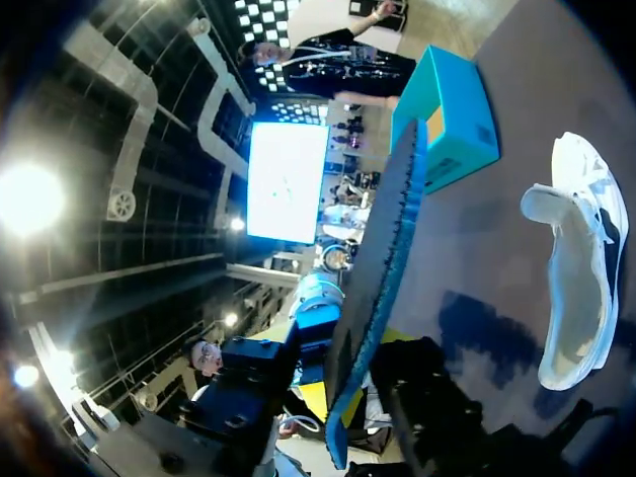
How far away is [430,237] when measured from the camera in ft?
1.933

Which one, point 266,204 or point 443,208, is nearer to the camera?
point 443,208

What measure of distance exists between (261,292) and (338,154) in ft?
16.680

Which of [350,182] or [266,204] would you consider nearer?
[266,204]

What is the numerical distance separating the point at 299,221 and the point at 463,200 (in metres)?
1.523

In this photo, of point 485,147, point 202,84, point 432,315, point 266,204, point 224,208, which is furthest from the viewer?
point 224,208

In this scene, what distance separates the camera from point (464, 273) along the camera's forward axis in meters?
0.393

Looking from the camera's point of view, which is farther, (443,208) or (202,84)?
(202,84)

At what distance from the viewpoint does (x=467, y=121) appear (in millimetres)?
283

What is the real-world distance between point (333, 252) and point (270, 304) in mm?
4698

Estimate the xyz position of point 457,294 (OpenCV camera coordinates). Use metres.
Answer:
(0.320, 0.129, 0.406)

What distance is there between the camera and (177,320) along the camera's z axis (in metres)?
4.121

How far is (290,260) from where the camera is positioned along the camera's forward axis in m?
6.257

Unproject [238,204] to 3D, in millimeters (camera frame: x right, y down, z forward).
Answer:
(-2474, -1068, 6255)

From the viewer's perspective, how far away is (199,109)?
3732 millimetres

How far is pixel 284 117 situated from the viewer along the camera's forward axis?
5.980 m

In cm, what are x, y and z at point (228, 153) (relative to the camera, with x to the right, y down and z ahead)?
(-252.7, -236.4, 525.6)

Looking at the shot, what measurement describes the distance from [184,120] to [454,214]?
510.7cm

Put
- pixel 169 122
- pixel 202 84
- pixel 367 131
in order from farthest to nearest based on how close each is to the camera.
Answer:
pixel 367 131 > pixel 202 84 > pixel 169 122

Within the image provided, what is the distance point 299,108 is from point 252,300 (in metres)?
6.540

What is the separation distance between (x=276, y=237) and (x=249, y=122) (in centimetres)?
559.5

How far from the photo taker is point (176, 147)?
139.97 inches

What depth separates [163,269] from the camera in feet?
12.315
